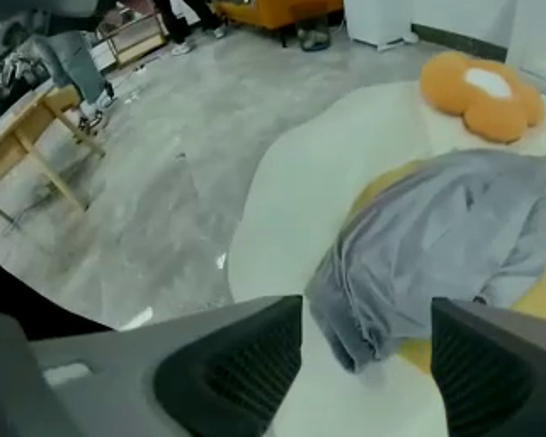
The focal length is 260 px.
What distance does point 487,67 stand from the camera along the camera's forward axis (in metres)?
0.39

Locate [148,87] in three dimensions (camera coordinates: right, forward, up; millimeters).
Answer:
(-1002, 1864, 941)

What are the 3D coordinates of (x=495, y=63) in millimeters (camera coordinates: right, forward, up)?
(518, 393, 377)

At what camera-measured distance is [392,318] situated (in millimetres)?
232

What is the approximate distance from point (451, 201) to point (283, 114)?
0.87 m

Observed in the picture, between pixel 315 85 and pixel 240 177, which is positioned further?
pixel 315 85

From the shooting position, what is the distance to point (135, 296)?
704mm

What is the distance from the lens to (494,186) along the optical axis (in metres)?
0.23

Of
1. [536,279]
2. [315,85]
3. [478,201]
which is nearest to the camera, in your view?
[536,279]

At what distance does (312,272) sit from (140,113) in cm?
166.7

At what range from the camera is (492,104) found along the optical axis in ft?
1.05

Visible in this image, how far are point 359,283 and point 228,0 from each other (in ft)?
8.14

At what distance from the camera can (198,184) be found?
0.90 metres

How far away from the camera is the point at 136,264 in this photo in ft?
2.53

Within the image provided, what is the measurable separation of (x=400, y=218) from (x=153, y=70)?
2.67 meters

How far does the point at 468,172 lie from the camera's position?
0.26 meters

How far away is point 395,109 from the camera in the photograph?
43.4 centimetres

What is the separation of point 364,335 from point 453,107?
1.433 feet

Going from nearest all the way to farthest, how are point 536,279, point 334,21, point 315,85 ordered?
point 536,279 < point 315,85 < point 334,21

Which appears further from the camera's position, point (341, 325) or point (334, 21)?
point (334, 21)

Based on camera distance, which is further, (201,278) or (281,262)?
(201,278)

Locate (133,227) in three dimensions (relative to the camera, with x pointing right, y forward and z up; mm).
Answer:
(-465, 880, -36)

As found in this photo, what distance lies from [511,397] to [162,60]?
10.118 ft
